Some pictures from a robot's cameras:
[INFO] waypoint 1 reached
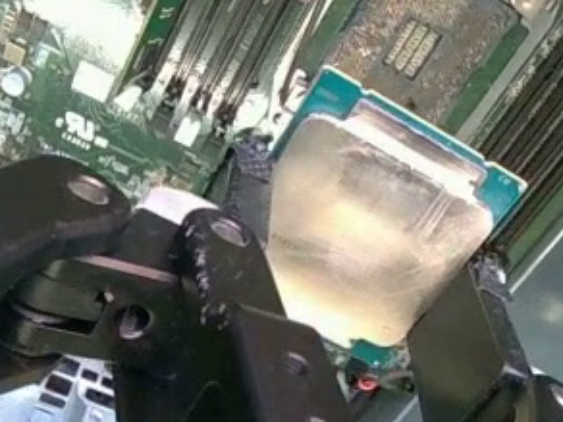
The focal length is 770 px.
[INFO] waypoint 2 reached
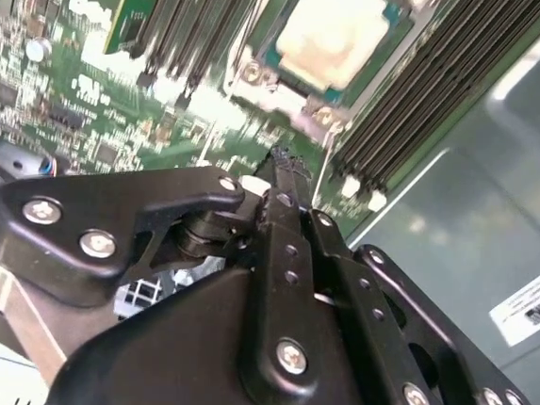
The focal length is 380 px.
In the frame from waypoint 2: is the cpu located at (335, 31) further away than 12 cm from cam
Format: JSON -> {"answer": true}
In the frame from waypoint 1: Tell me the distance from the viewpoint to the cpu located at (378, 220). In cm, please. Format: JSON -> {"answer_cm": 14.4}
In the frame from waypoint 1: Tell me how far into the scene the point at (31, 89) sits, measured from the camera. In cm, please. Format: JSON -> {"answer_cm": 29.2}
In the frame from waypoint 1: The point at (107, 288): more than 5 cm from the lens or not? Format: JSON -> {"answer": true}
